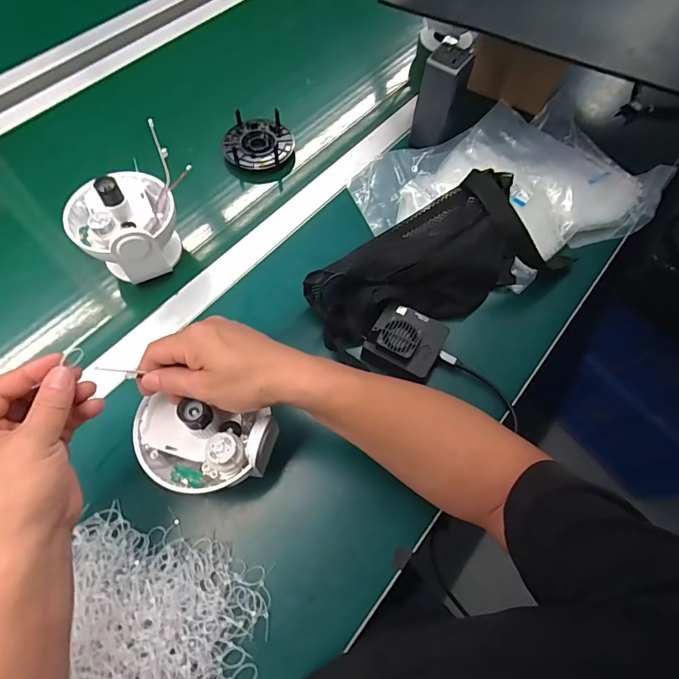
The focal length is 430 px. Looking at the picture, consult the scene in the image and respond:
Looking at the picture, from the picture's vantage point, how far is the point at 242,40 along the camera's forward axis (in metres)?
0.77

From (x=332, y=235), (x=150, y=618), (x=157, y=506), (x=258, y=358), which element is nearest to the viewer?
(x=258, y=358)

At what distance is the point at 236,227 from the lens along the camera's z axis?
580mm

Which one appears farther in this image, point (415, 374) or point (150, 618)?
point (415, 374)

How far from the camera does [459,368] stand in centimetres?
49.0

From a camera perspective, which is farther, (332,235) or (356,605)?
(332,235)

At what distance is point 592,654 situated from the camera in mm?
210

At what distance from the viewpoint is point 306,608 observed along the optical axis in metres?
0.39

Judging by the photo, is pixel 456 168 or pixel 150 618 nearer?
pixel 150 618

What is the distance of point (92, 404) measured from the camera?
1.085 feet

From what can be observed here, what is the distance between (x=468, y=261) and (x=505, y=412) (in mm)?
171

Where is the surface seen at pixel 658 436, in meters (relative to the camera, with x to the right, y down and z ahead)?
(0.671, 0.205, 0.898)

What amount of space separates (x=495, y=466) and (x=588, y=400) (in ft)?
2.65

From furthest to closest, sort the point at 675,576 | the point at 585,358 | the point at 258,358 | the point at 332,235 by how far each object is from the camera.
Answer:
the point at 585,358, the point at 332,235, the point at 258,358, the point at 675,576

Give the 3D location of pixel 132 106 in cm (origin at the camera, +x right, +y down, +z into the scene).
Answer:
(-32.6, -36.7, 67.4)

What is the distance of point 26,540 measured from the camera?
0.865ft

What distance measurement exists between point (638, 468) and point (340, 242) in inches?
37.25

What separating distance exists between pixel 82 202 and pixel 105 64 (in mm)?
384

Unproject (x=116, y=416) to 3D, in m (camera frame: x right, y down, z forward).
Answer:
(-0.235, 0.081, 0.451)

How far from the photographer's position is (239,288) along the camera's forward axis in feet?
1.74

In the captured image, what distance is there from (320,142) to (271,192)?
0.371 ft

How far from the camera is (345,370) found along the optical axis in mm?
348

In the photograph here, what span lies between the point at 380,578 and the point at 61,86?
846 mm
